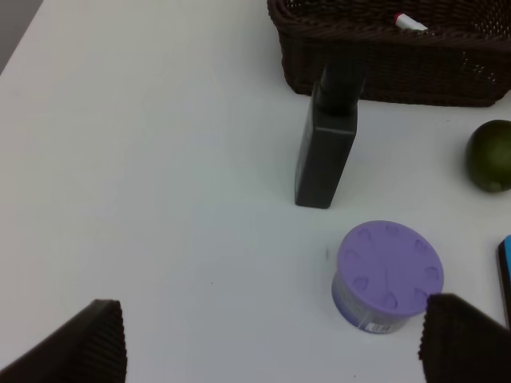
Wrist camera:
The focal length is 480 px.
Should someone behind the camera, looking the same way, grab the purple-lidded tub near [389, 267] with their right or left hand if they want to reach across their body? Left
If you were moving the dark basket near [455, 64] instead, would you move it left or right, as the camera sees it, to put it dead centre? Left
